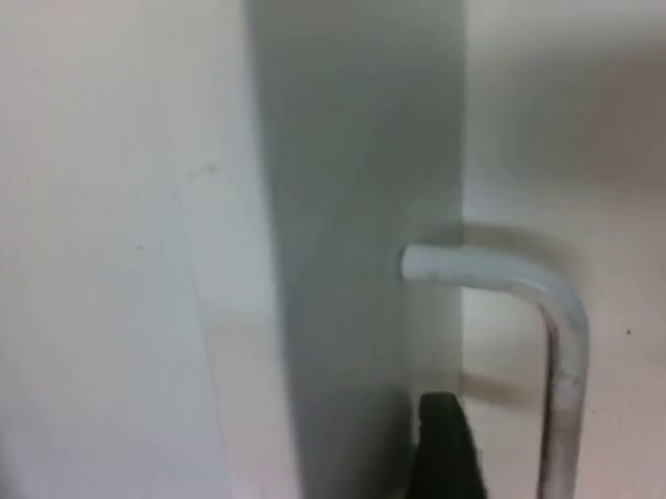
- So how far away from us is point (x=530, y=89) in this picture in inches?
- Maybe 4.4 inches.
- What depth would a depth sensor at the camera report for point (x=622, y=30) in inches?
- About 3.9 inches.
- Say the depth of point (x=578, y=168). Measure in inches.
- The camera is 4.4 inches from point (x=578, y=168).
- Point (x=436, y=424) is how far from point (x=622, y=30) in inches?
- Roughly 2.7 inches.
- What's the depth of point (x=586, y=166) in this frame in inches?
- Looks like 4.4 inches.
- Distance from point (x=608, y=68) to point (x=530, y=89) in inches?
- Looks like 0.5 inches.
